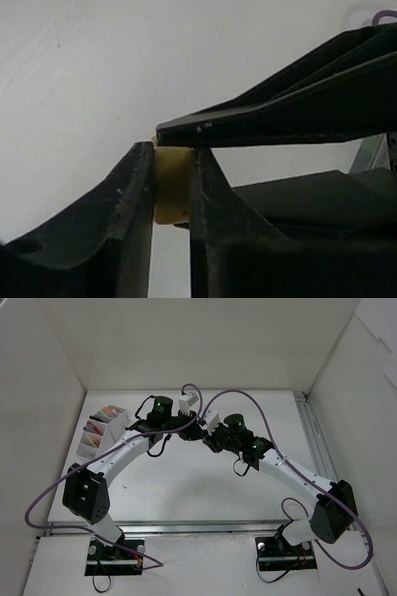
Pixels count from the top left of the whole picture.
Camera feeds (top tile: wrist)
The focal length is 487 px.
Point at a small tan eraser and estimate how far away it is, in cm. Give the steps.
Position in the image: (172, 190)
Edge pixels: (172, 147), (172, 224)
Span in the image = 224 - 147 = 77 px
Actual span: about 2.3 cm
Distance from the camera = focal length * actual span / span in the image = 487 * 2.3 / 77 = 14.5 cm
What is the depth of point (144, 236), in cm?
11.3
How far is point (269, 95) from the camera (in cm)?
15.6
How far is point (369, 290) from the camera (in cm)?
3.2
